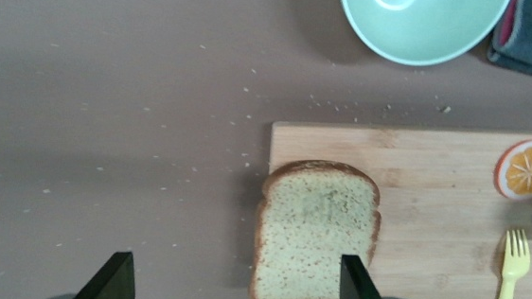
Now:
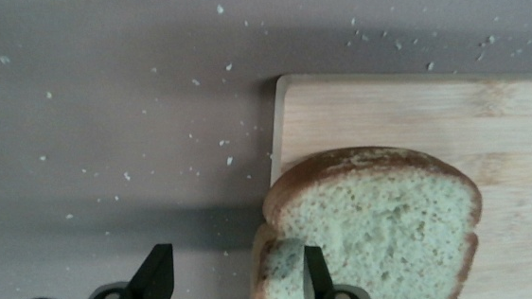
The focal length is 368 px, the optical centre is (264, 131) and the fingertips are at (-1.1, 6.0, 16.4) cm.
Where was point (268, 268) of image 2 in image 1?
[262, 219]
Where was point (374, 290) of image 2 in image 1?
[321, 240]
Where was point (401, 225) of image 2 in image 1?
[335, 203]
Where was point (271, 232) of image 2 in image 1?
[264, 199]
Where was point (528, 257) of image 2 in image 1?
[427, 238]
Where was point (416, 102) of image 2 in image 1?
[343, 138]
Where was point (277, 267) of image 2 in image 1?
[268, 219]
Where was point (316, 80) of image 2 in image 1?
[291, 124]
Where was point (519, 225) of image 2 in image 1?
[416, 215]
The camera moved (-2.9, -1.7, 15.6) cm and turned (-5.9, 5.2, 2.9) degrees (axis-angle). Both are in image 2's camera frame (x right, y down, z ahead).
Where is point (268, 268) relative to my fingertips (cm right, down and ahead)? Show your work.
Match in image 1: (262, 219)
Lens distortion: small
With the camera's turn undone = (262, 219) rotated by (5.9, -5.2, -2.9) degrees = (232, 181)
Disparity in y = 181 - 268 = -87 px
Pixels from centre = 181 - 131 = 50 px
Depth = (focal length × move down - pixels from centre × move ahead) / disparity = (368 × (-1.7) - 50 × 15.6) / (-87) = (-625.6 - 780) / (-87) = -1405.6 / (-87) = 16.2 cm
Right of the camera = (x - centre x) × depth / focal length = (268 - 264) × 16.2 / 368 = 0.2 cm
Down from the camera = (y - centre y) × depth / focal length = (268 - 131) × 16.2 / 368 = 6.0 cm
From the fingertips = (right, down, depth) - fingertips = (0.2, 6.0, 16.2) - (-1.1, 6.0, 16.4) = (1.3, 0.0, -0.2) cm
Would closing now pinch that exact spot? yes
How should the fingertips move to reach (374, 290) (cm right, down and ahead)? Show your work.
Match in image 1: (321, 240)
Lens distortion: small
With the camera's turn undone = (321, 240) rotated by (5.9, -5.2, -2.9) degrees = (291, 197)
Disparity in y = 197 - 290 = -93 px
Pixels from centre = 197 - 131 = 66 px
Depth = (focal length × move down - pixels from centre × move ahead) / disparity = (368 × (-1.7) - 66 × 15.6) / (-93) = (-625.6 - 1029.6) / (-93) = -1655.2 / (-93) = 17.8 cm
Right of the camera = (x - centre x) × depth / focal length = (374 - 264) × 17.8 / 368 = 5.3 cm
Down from the camera = (y - centre y) × depth / focal length = (290 - 131) × 17.8 / 368 = 7.7 cm
From the fingertips = (right, down, depth) - fingertips = (5.3, 7.7, 17.8) - (-1.1, 6.0, 16.4) = (6.4, 1.7, 1.4) cm
Would closing now pinch that exact spot? no
